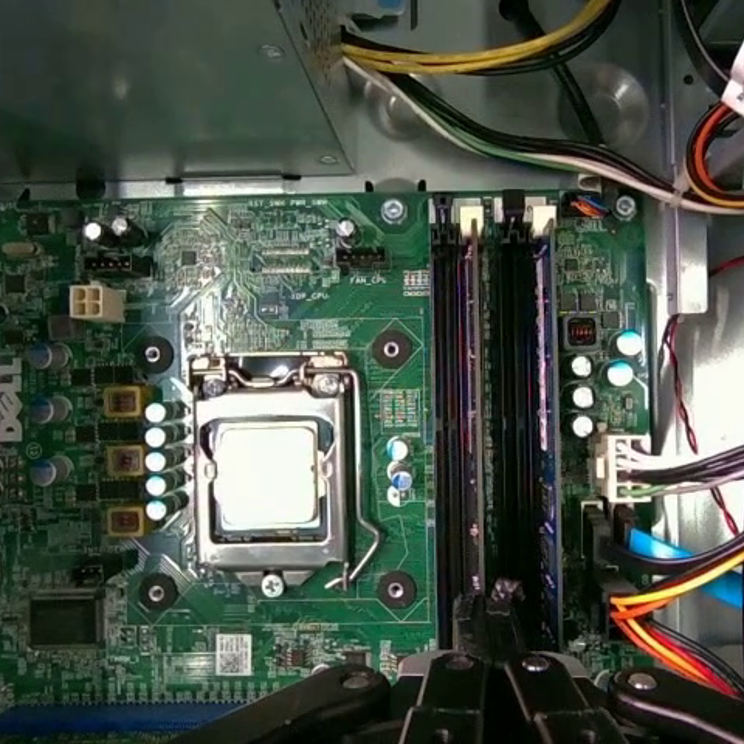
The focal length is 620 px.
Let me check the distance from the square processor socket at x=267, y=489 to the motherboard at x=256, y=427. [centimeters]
1.9 cm
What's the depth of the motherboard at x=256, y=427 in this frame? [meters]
0.188 m
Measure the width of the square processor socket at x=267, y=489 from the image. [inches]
1.2 in
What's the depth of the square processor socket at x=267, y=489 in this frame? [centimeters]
18.7 cm
